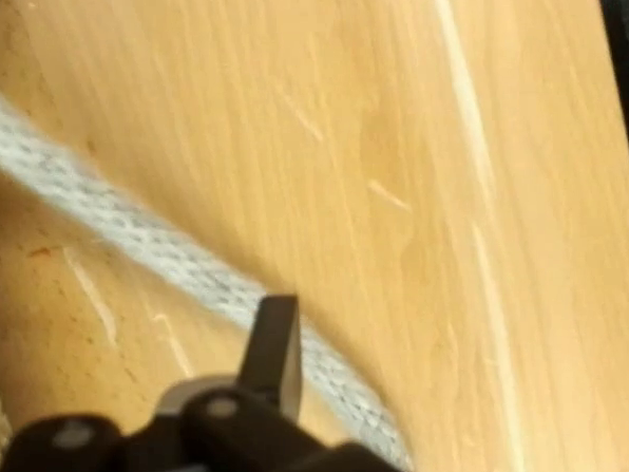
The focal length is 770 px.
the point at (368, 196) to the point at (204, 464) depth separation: 19.9 cm
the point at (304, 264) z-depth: 30.8 cm
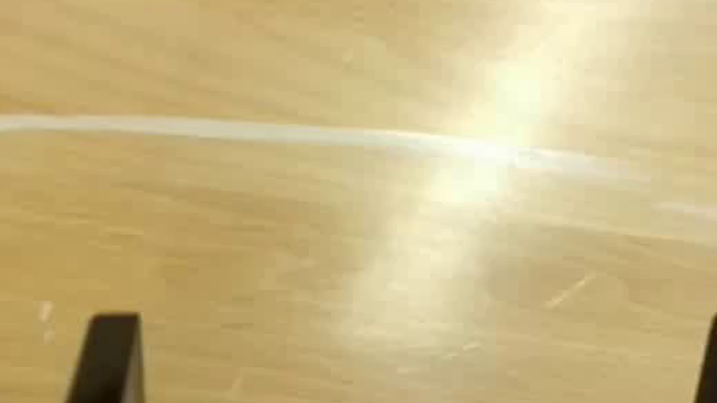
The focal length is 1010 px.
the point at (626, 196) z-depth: 32.9 cm
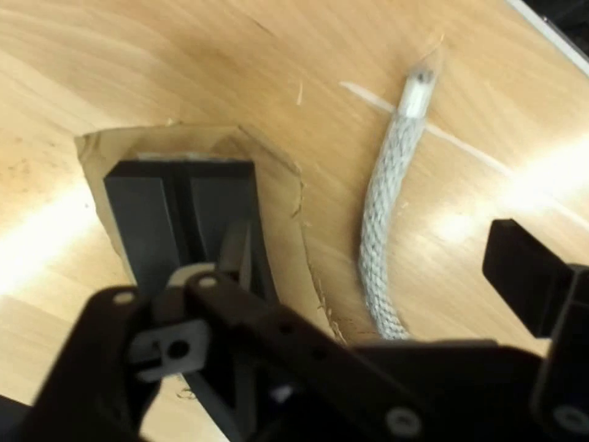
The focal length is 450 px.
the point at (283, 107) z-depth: 26.3 cm
